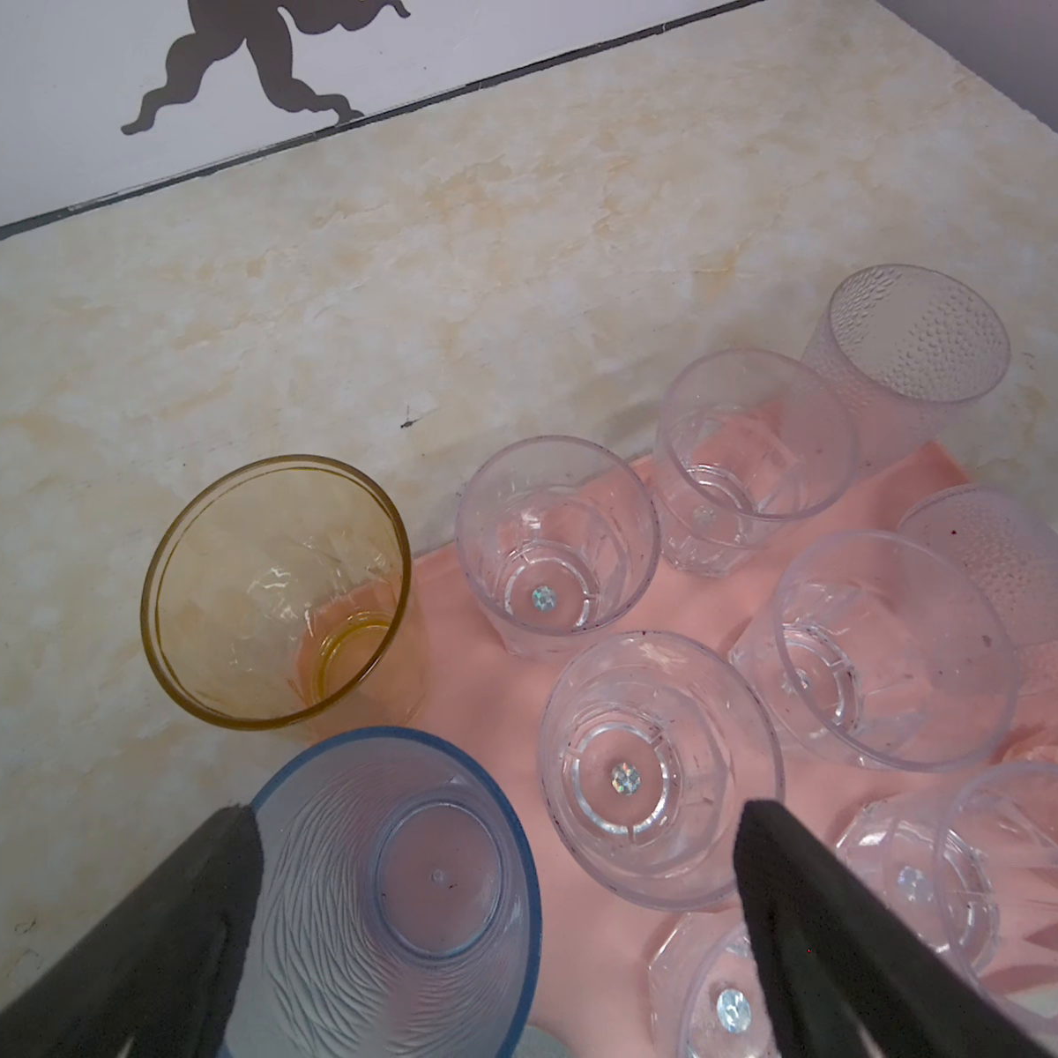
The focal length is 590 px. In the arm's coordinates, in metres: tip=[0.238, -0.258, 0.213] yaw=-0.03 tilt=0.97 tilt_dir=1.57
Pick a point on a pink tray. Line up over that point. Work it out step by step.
Pink tray: pixel (490, 689)
Spot straight below the gripper: (496, 847)
Error right in the image ≈ -0.006 m
Error up in the image ≈ 0.068 m
Image right, in the arm's axes = (cos(yaw), sin(yaw)) = (cos(-0.03), sin(-0.03)) = (1.000, -0.030)
Image up, in the arm's axes = (-sin(yaw), cos(yaw)) = (0.030, 1.000)
Move = error right · image right + error up · image up = -0.006 · (1.000, -0.030) + 0.068 · (0.030, 1.000) = (-0.004, 0.068) m
New position = tip + move = (0.238, -0.258) + (-0.004, 0.068) = (0.234, -0.190) m
Length of the move = √((-0.004)² + 0.068²) = 0.068 m
Lined up to begin with (within 0.02 m)? 0.068 ≥ 0.02, so no
